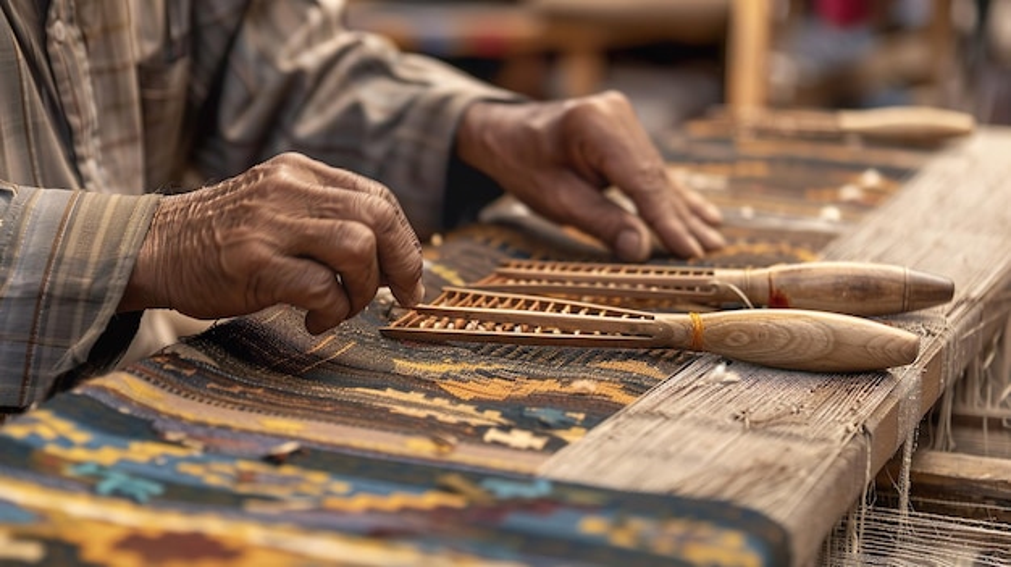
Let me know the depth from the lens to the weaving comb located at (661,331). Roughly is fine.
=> About 98cm.
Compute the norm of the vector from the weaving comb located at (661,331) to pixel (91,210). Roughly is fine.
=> About 26cm.
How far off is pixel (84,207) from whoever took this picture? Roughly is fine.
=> About 94cm.
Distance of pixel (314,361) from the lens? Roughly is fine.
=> About 96cm.
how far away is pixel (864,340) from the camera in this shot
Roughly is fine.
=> About 94cm.
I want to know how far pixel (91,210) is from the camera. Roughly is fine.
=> About 94cm.
